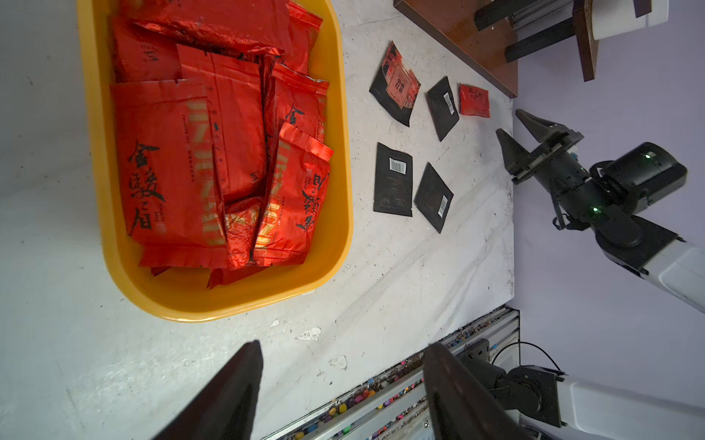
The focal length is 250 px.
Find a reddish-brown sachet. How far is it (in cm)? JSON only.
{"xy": [297, 191], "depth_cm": 20.8}
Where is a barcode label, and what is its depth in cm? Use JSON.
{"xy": [397, 165], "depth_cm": 35.8}
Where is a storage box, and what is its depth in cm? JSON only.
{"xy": [172, 295], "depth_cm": 15.5}
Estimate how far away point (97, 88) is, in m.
0.123
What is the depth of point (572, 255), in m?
0.589
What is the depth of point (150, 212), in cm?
14.8
